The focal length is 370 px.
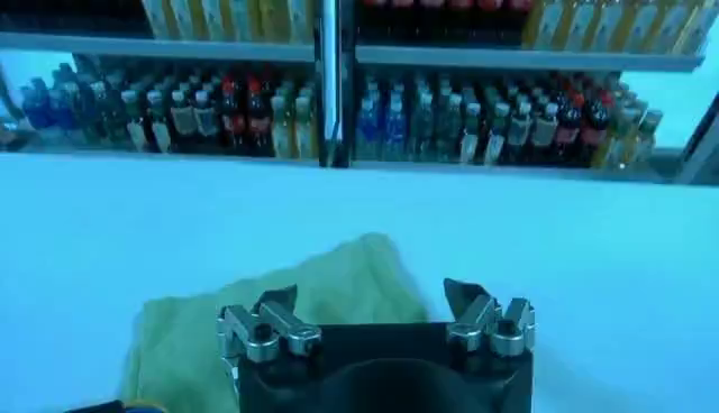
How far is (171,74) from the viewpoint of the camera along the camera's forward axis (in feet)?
3.89

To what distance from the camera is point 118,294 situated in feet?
0.76

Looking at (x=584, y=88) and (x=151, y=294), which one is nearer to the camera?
(x=151, y=294)

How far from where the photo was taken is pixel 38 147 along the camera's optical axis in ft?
3.73

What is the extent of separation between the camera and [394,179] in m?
0.34

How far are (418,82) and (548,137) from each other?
414mm

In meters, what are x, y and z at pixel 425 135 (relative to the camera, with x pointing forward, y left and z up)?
(1.095, -0.180, 0.231)

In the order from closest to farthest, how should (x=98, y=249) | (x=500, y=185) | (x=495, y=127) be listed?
(x=98, y=249)
(x=500, y=185)
(x=495, y=127)

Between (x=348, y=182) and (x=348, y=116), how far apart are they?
0.72 metres

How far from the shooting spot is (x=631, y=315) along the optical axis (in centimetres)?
23.3

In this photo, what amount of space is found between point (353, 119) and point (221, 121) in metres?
0.40

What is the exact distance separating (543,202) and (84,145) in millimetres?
1322

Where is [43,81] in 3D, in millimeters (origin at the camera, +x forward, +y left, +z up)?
(1103, 961, 397)

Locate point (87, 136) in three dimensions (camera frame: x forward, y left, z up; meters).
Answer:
(1.120, 0.843, 0.236)

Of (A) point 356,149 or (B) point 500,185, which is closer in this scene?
(B) point 500,185

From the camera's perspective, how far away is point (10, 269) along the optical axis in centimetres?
24.5

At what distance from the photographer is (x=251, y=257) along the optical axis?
0.856 feet

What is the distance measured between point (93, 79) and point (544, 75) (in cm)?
137.4

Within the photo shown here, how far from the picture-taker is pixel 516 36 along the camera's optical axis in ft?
3.16

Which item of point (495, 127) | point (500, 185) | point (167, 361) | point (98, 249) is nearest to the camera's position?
point (167, 361)

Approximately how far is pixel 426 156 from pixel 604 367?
0.96 m

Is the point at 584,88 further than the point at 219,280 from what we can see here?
Yes

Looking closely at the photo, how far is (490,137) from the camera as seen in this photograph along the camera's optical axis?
1087mm
